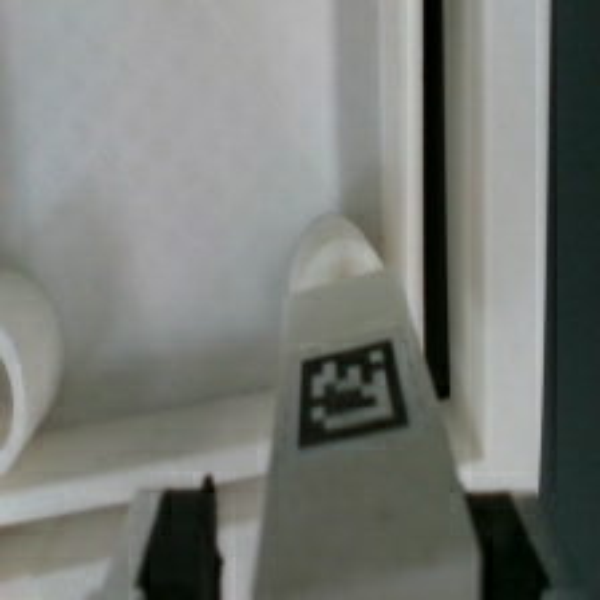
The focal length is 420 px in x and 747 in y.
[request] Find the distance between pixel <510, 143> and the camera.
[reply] about 12.7 cm
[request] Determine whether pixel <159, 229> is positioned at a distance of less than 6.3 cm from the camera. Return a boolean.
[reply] false
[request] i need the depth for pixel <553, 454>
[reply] about 17.8 cm
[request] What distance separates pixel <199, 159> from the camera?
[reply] about 14.6 cm
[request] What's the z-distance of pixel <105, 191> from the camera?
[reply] about 14.5 cm
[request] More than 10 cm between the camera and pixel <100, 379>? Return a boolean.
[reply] true
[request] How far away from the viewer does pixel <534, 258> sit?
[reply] about 13.2 cm
